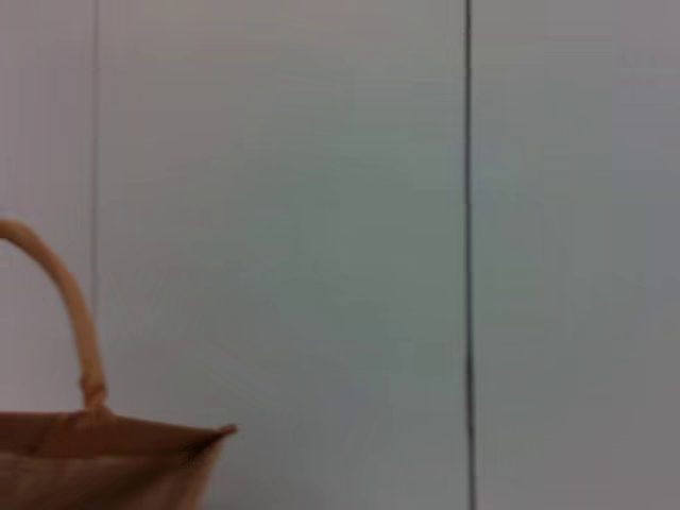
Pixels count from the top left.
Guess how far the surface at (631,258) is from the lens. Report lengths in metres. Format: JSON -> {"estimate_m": 0.382}
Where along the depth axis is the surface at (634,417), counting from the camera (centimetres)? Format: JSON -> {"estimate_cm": 38.2}
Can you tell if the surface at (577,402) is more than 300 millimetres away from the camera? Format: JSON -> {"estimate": true}
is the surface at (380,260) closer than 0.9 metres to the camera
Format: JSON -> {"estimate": true}
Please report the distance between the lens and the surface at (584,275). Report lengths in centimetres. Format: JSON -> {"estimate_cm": 39.3}
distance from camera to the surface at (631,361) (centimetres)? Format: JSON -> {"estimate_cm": 38.2}
